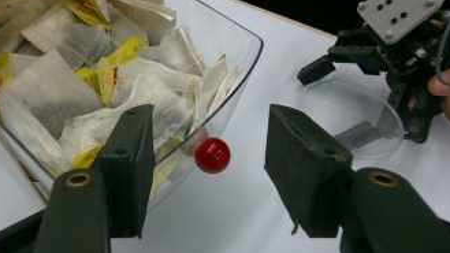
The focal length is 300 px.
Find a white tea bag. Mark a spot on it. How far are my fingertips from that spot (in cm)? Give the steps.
Where the fingertips would meet: pixel (214, 123), depth ≈ 11.2 cm
White tea bag: pixel (21, 122), depth ≈ 13.4 cm
Ahead = object depth - fingertip depth = 13.4 - 11.2 = 2.2 cm
Right of the fingertips ≈ -8.6 cm
Down from the fingertips ≈ 0.1 cm
Total distance = sqrt(ahead^2 + right^2 + down^2) = sqrt(2.2^2 + (-8.6)^2 + 0.1^2) = 8.9 cm
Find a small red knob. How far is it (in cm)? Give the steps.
Location: (212, 156)
Edges: (202, 169), (224, 142)
Apparent size = sqrt((224 - 202)^2 + (169 - 142)^2) = 35 px
Real size ≈ 1.6 cm
Depth = focal length * real size / apparent size = 300 * 1.6 / 35 = 13.7 cm
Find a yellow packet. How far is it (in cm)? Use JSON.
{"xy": [123, 55], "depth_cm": 17.8}
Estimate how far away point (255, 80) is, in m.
0.364
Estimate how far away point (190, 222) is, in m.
0.240
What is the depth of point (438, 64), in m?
0.227
